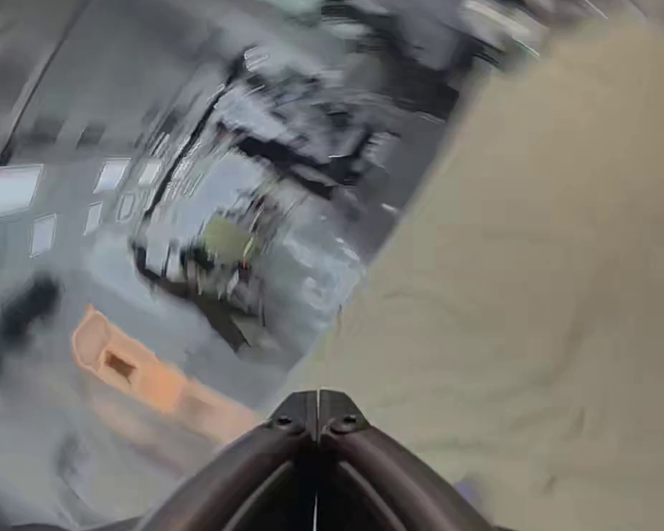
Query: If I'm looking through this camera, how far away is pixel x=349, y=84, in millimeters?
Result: About 4029 mm
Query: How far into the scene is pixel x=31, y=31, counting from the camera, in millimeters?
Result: About 2316 mm
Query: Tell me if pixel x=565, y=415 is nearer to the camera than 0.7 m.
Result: Yes
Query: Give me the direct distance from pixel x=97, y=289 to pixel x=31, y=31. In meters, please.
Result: About 5.255 m
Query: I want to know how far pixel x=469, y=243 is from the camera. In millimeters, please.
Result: About 796 mm
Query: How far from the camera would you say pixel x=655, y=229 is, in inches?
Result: About 15.8 in
